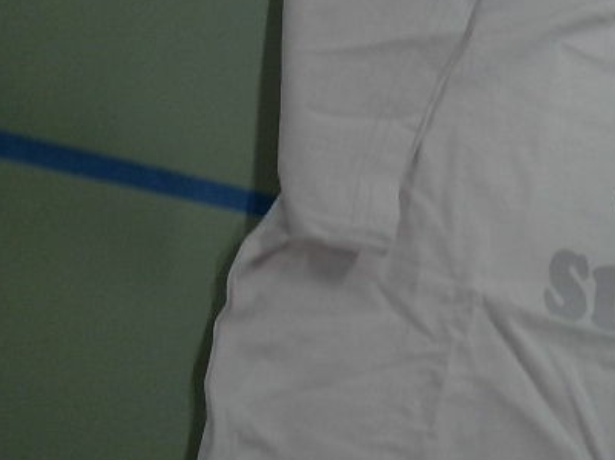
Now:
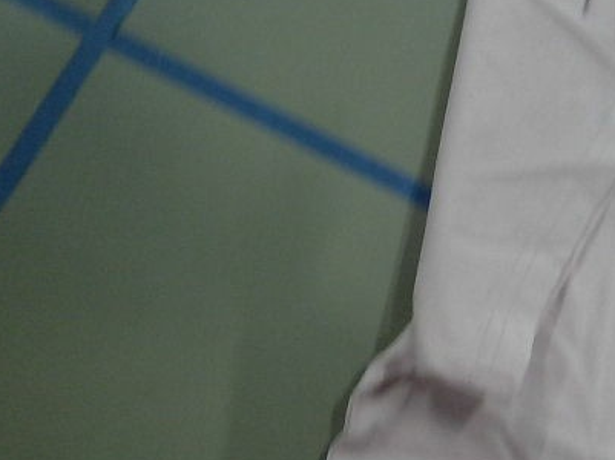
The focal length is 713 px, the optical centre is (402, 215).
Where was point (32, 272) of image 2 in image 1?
out of view
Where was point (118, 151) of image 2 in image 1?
out of view
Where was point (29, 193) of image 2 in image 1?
out of view
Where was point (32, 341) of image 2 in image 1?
out of view
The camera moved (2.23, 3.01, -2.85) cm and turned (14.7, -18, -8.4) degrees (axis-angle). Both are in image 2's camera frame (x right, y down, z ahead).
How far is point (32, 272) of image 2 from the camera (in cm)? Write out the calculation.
Match in image 1: out of view, so can't triangulate
Depth by eye ~ 28.4 cm
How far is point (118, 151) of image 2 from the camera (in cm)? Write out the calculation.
Match in image 1: out of view, so can't triangulate
Depth by eye ~ 30.5 cm
